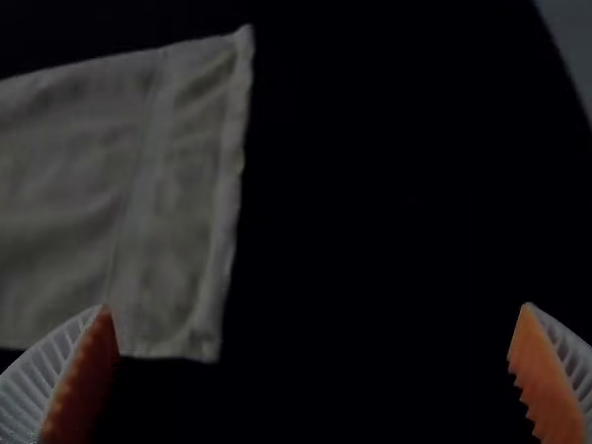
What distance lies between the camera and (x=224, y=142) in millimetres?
379

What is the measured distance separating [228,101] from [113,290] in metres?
0.165

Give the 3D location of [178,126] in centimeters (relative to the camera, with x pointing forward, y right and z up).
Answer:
(39.3, -8.8, 7.2)

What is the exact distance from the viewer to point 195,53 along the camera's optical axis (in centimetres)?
43.6

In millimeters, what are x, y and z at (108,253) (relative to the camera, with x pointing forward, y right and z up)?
(345, -126, -21)

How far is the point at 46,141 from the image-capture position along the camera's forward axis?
0.409m

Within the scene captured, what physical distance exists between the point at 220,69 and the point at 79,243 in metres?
0.177

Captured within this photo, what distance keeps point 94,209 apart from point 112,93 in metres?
0.117

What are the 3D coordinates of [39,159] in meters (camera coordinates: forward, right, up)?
(0.400, -0.213, 0.053)

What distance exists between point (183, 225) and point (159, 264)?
0.099 feet

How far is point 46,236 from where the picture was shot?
359mm

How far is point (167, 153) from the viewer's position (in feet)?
1.249

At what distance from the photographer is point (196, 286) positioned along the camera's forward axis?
1.066 feet

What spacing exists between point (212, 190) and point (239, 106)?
0.075m

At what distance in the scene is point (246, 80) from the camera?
0.408m

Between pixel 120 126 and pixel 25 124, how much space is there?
0.110 m

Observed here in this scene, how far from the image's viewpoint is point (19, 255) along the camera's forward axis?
35.4 centimetres

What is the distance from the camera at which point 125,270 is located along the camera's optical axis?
0.338m
